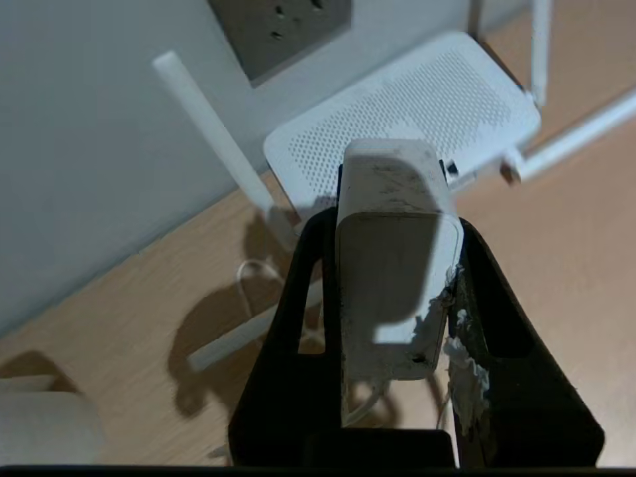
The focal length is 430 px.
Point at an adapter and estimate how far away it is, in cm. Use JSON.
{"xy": [394, 252], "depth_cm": 10.1}
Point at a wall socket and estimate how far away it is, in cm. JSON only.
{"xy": [281, 27], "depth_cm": 26.4}
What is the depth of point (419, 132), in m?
0.333
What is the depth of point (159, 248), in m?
0.365
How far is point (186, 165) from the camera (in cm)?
32.2
